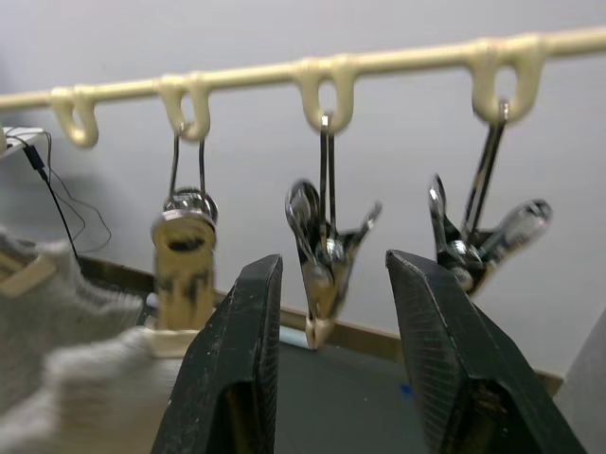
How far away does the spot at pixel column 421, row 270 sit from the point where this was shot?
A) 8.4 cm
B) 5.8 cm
A
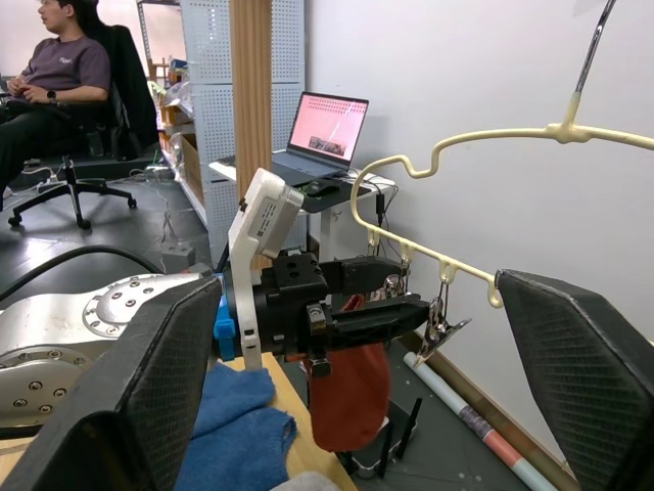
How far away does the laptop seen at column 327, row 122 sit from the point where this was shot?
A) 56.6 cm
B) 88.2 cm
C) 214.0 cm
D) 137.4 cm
D
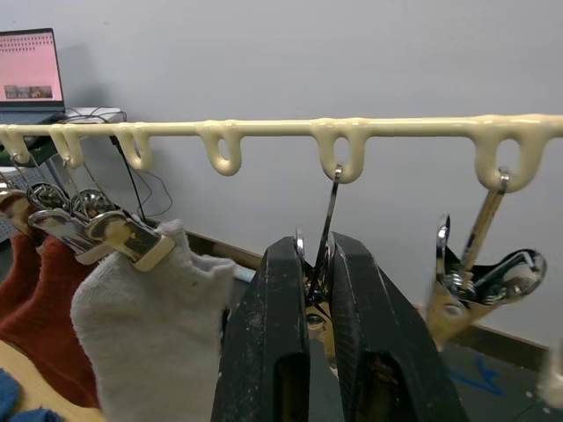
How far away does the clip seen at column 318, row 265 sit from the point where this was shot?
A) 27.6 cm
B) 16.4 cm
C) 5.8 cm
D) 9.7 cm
D
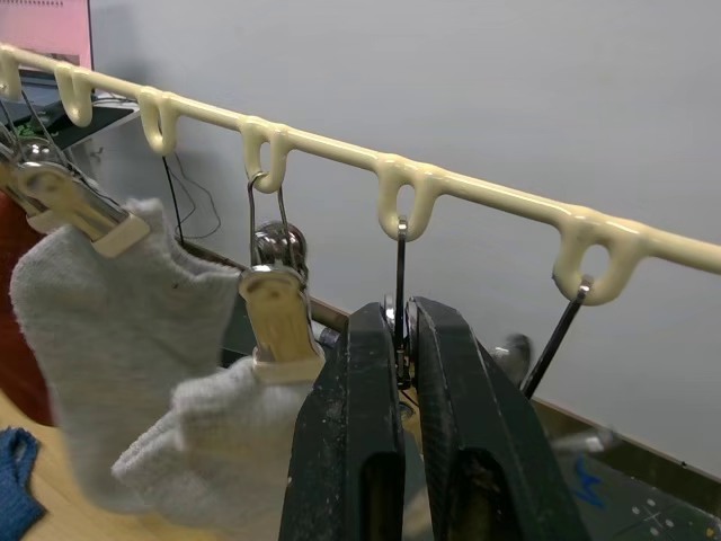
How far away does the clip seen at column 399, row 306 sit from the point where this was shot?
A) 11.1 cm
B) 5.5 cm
A
